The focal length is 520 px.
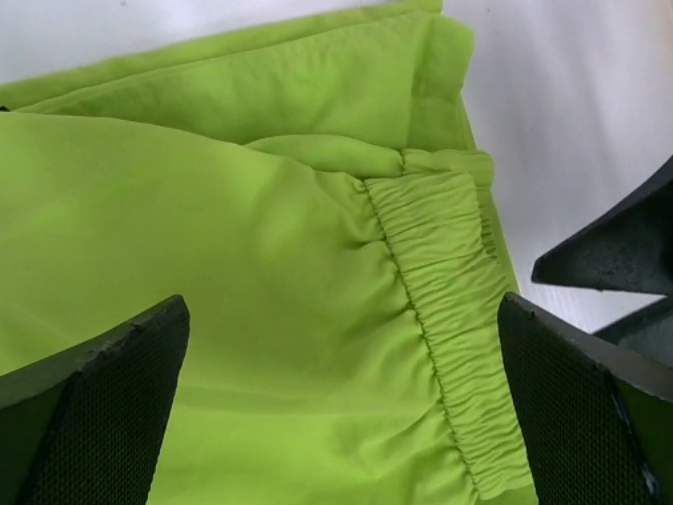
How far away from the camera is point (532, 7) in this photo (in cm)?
30.2

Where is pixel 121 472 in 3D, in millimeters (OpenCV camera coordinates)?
(-44, 45, 110)

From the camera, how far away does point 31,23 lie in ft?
0.746

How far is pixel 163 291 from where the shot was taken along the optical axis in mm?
206

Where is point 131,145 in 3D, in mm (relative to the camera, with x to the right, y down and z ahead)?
(-77, -40, 200)

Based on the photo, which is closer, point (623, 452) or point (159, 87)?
point (623, 452)

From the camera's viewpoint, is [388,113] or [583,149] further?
[583,149]

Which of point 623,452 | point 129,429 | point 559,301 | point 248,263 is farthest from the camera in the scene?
point 559,301

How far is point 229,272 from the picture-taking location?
21.3 cm

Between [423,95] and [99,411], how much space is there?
0.697 feet

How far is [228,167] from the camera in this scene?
0.212m

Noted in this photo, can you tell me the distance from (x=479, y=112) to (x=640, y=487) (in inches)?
9.67

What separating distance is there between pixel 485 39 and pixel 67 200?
0.231 m

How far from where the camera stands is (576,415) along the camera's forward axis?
101 millimetres

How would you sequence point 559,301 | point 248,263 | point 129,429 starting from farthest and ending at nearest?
point 559,301, point 248,263, point 129,429

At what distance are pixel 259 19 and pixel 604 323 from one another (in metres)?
0.269

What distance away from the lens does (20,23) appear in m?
0.226

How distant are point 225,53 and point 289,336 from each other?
0.127 m

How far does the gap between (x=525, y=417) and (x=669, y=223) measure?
0.451 feet

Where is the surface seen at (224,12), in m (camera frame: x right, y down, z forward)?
(-0.053, -0.114, 0.250)

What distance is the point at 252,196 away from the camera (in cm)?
21.5

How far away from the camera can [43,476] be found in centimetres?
8.3

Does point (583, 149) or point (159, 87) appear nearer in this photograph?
point (159, 87)
